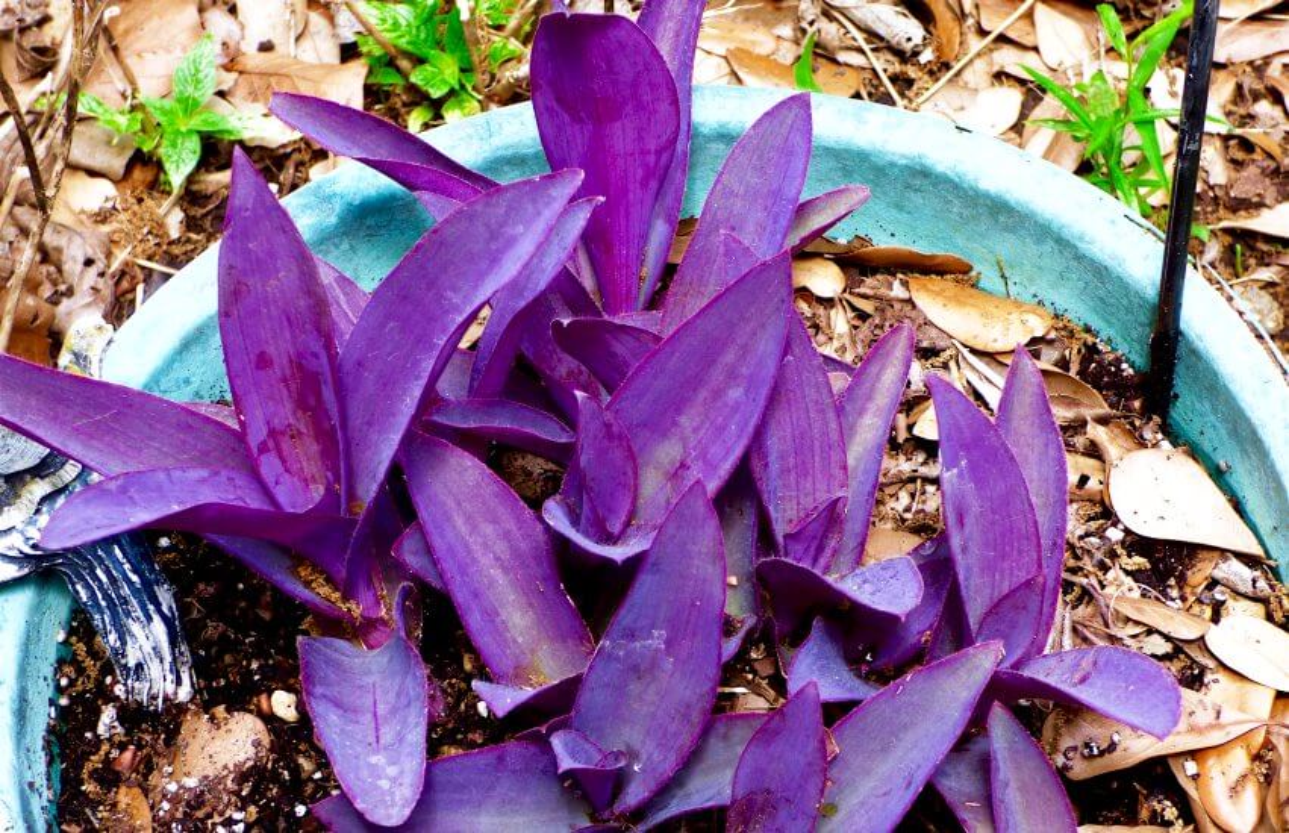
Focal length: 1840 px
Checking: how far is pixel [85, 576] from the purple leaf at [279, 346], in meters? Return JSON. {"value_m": 0.09}
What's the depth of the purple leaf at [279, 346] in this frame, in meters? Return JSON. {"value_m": 0.51}
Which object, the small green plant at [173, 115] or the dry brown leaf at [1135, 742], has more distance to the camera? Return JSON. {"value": "small green plant"}
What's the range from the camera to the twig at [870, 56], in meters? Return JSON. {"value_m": 0.78}
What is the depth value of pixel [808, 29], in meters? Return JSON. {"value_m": 0.78}
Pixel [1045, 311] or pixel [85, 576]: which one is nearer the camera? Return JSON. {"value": "pixel [85, 576]"}
